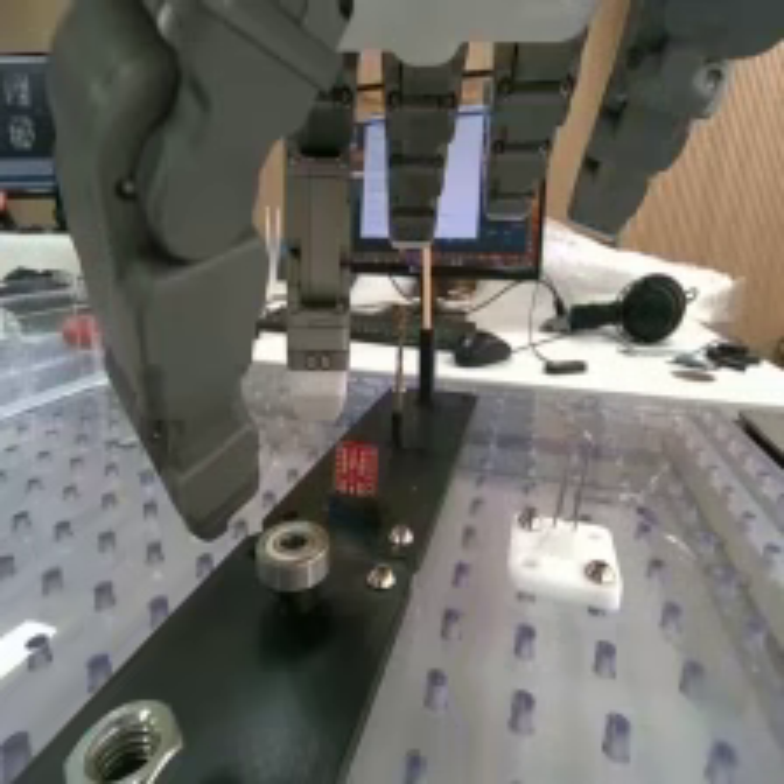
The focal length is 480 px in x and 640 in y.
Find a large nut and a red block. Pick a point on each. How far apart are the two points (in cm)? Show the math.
Large nut: pixel (127, 750), depth ≈ 9.5 cm
Red block: pixel (358, 467), depth ≈ 20.4 cm
Offset across the image ≈ 4.8 cm
Depth offset = 20.4 - 9.5 = 10.9 cm
Distance = √(offset across the image² + depth offset²) = √(4.8² + 10.9²) = 11.9 cm
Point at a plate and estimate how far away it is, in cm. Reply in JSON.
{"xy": [334, 656], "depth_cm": 13.5}
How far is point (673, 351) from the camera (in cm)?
81.4
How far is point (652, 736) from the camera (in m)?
0.123
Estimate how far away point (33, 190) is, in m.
1.425
